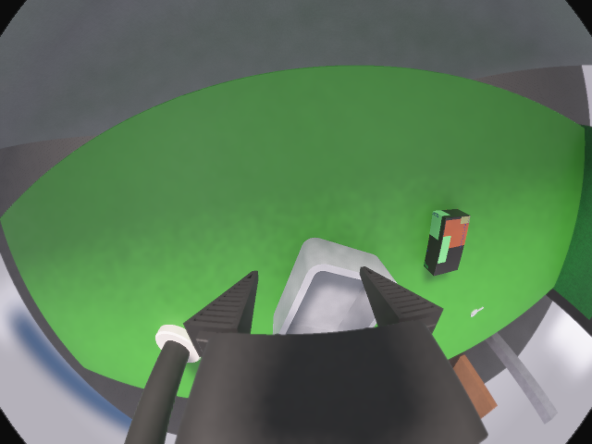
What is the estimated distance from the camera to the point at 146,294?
0.277m

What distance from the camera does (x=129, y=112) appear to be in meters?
0.651

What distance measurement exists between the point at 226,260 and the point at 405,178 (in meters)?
0.243

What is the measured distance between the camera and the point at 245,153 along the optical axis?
21.8cm

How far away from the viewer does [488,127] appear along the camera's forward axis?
0.210m

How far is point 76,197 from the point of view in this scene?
216 mm

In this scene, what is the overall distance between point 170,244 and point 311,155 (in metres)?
0.207

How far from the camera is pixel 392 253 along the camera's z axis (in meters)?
0.269

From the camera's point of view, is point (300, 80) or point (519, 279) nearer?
point (300, 80)

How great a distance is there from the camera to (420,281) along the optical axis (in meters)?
0.291

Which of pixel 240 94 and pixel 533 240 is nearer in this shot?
pixel 240 94

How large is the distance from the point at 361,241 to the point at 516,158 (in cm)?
33.5

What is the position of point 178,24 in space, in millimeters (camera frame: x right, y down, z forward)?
(-237, -400, 262)

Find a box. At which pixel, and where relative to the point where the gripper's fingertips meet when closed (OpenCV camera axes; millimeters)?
(446, 240), offset (185, -9, 94)

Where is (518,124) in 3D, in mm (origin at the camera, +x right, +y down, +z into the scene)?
(386, -169, 205)

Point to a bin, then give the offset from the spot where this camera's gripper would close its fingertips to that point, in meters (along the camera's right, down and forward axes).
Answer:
[326, 290], offset (0.032, 0.059, 0.140)

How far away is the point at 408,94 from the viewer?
0.655ft

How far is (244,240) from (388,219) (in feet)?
0.579

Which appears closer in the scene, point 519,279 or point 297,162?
point 297,162
